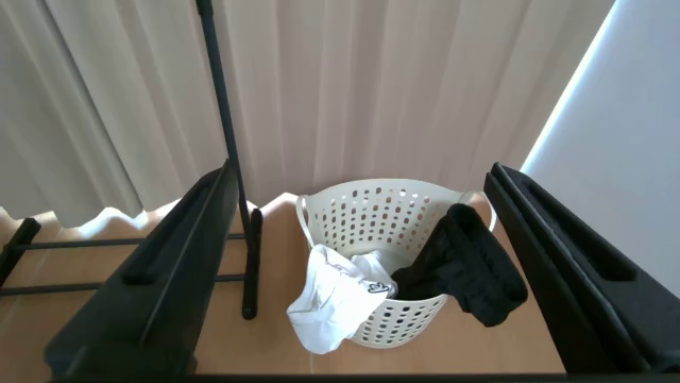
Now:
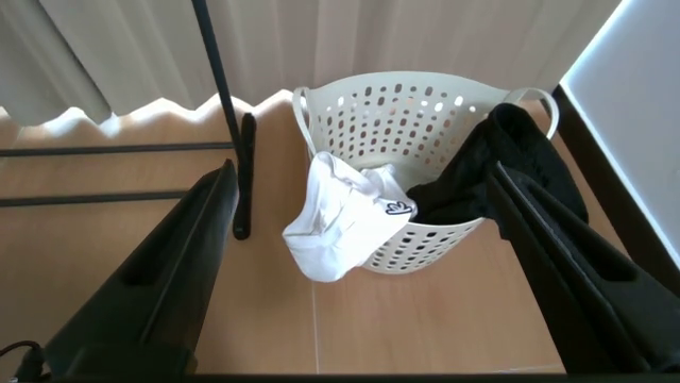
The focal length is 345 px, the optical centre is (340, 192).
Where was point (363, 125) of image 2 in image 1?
[352, 219]
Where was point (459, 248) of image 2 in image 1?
[436, 322]
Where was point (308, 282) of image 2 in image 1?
[307, 355]
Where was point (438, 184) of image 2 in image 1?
[413, 267]
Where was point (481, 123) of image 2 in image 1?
[442, 219]
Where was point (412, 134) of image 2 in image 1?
[393, 225]
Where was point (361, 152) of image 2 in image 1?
[352, 241]
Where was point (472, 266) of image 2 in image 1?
[451, 340]
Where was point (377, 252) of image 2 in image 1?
[365, 327]
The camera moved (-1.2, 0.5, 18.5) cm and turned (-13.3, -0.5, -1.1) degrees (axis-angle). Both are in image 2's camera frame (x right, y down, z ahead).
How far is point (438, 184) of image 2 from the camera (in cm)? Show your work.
In image 1: (413, 267)
Lens distortion: small
Without the rotation = (413, 267) rotated by (13.3, 0.5, 1.1) degrees = (414, 187)
Shift in x = 414 − 438 = -24 px
Pixels from centre = 414 − 340 = 74 px
Depth = (focal length × move right − pixels from centre × move ahead) ÷ shift = (345 × (-1.2) − 74 × 18.5) ÷ (-24) = (-414 − 1369) ÷ (-24) = -1783 ÷ (-24) = 74.3 cm
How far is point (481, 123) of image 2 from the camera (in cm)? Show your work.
In image 1: (442, 219)
Lens distortion: small
Without the rotation = (442, 219) rotated by (13.3, 0.5, 1.1) degrees = (446, 140)
Shift in x = 446 − 481 = -35 px
Pixels from centre = 446 − 340 = 106 px
Depth = (focal length × move right − pixels from centre × move ahead) ÷ shift = (345 × (-1.2) − 106 × 18.5) ÷ (-35) = (-414 − 1961) ÷ (-35) = -2375 ÷ (-35) = 67.9 cm
